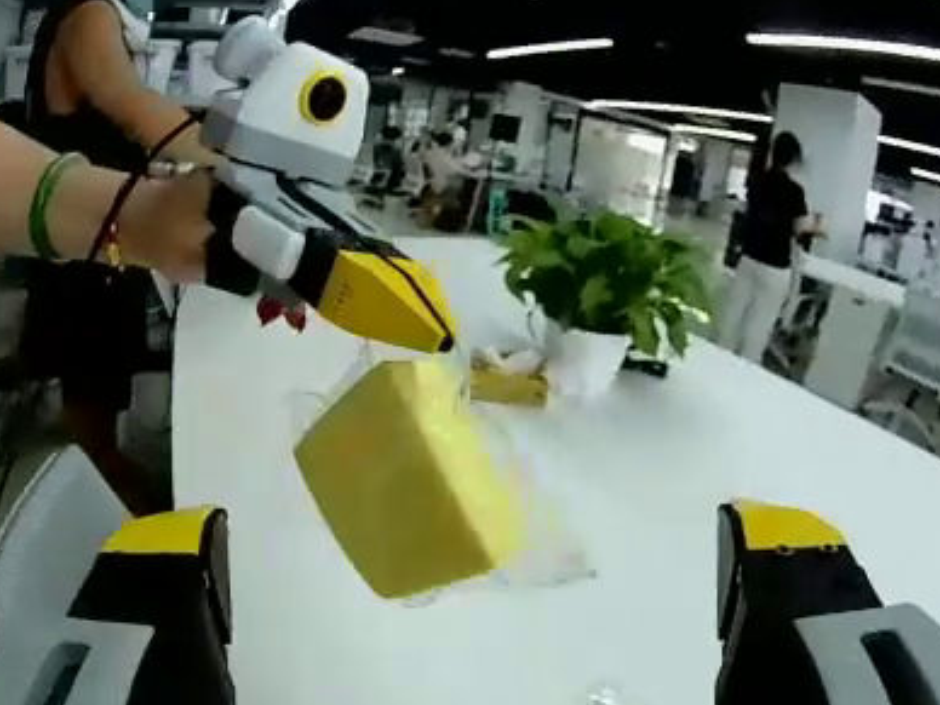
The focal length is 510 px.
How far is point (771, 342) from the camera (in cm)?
314.5
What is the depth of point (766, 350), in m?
3.144
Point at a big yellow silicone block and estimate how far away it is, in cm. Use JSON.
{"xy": [403, 478], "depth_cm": 17.2}
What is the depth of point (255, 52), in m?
0.221
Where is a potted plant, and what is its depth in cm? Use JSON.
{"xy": [611, 284], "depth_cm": 77.5}
